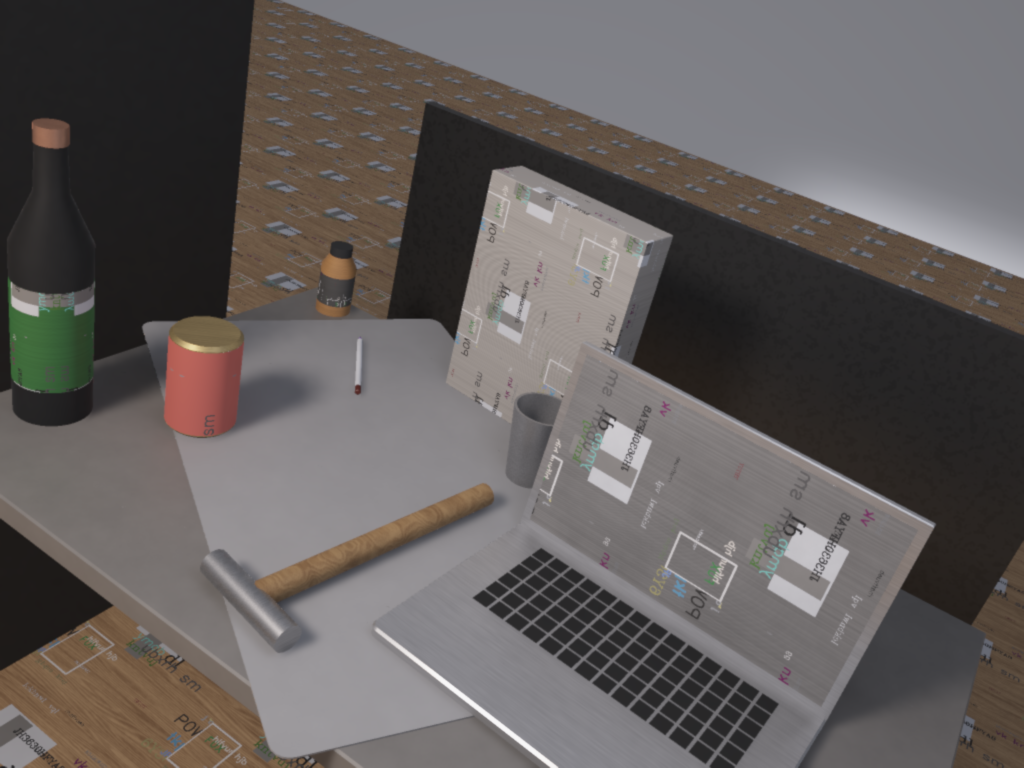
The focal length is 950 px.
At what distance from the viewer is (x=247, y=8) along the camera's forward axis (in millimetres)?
1293

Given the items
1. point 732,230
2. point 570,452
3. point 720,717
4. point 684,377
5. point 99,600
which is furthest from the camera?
point 99,600

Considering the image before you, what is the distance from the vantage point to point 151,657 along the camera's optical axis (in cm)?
153.1

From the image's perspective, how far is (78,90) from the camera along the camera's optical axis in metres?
1.132

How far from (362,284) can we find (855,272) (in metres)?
1.953

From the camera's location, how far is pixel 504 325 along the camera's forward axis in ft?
3.726

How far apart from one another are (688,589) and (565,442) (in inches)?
7.10

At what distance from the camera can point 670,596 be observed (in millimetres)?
901

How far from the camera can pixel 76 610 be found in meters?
1.531

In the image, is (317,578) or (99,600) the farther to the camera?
(99,600)

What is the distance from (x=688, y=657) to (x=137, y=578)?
48.9cm

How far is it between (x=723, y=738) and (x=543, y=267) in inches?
20.93

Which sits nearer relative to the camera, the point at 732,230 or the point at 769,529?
the point at 769,529

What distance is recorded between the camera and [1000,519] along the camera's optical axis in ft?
3.861

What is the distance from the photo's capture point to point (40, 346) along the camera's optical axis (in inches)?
36.31

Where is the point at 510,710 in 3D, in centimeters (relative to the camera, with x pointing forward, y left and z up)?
(76.6, 0.1, -26.2)

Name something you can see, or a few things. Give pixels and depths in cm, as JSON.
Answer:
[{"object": "hammer", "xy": [326, 565], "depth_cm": 84.8}, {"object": "can", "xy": [203, 376], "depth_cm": 96.4}]

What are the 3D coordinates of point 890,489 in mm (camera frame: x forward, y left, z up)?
(1238, -491, -137)
